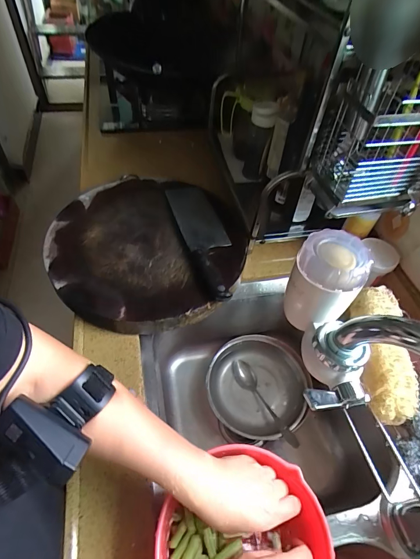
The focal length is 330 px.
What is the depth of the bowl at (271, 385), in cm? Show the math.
Endpoints: (258, 334), (258, 441)
True span ≈ 21.6 cm
Span in the image = 441 - 334 = 107 px
Distance from the camera = focal length * true span / span in the image = 330 * 21.6 / 107 = 66.6 cm
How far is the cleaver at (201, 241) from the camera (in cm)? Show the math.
Endpoints: (181, 185), (228, 298)
True span ≈ 22.5 cm
Span in the image = sqrt((228 - 181)^2 + (298 - 185)^2) = 122 px
Distance from the camera = focal length * true span / span in the image = 330 * 22.5 / 122 = 60.9 cm
